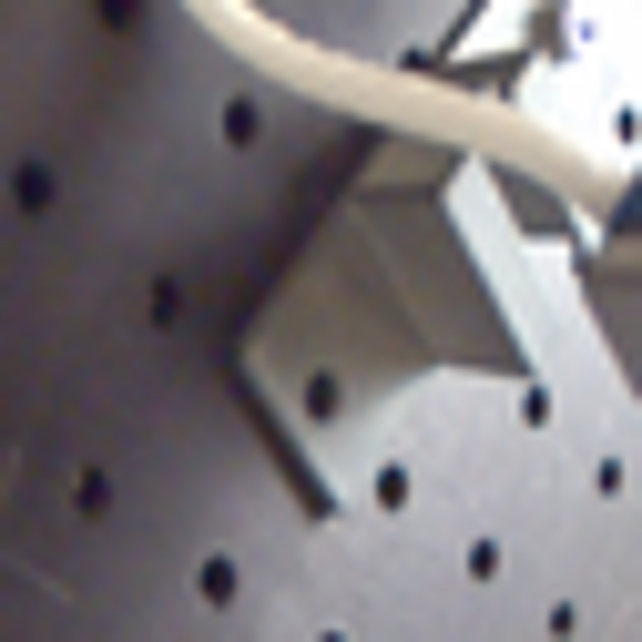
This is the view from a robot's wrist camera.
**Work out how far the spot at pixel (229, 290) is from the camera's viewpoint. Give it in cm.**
16.8 cm

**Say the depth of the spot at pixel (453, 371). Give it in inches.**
7.6 in

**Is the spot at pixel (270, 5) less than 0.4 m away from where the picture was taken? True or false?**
true

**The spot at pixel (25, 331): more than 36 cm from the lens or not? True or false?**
false

